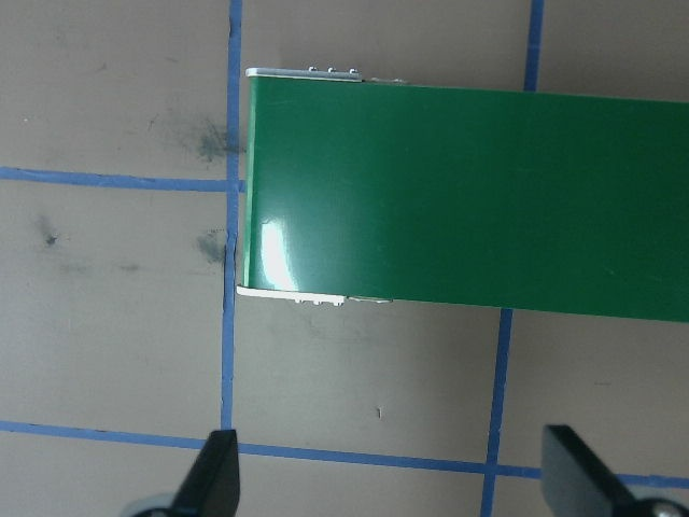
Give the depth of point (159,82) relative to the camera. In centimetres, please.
41.8 centimeters

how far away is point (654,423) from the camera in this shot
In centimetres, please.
42.8 centimeters

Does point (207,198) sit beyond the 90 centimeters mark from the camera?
no

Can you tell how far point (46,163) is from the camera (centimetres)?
43.4 centimeters

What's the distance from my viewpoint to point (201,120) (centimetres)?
42.0 centimeters

